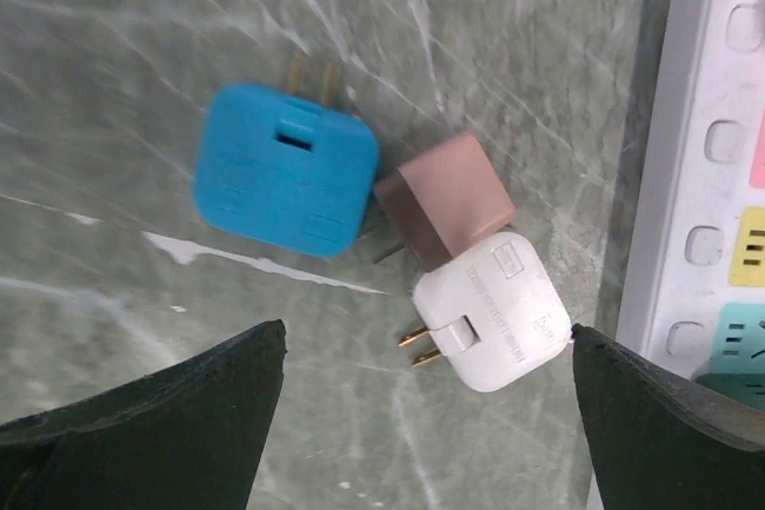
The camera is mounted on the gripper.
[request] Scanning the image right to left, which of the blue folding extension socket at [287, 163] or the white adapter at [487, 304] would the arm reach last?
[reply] The blue folding extension socket.
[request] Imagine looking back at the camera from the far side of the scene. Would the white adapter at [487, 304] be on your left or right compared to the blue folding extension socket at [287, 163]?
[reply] Left.
